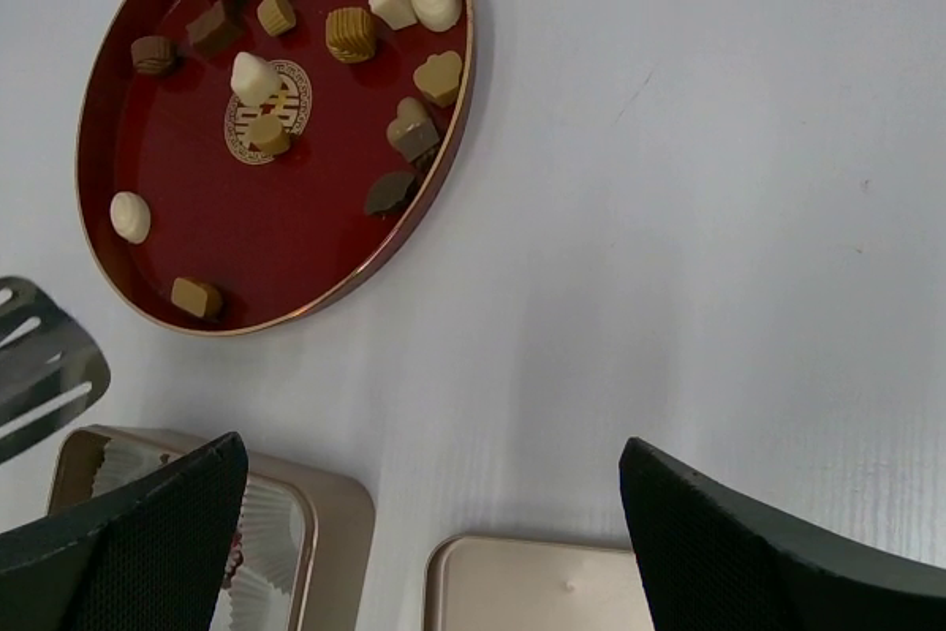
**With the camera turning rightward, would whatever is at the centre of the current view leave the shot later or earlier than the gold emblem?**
later

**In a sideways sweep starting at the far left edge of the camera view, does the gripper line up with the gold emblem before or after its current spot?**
before

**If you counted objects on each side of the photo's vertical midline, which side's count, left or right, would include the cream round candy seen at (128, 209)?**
left

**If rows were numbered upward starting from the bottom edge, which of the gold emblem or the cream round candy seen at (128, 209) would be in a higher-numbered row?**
the gold emblem

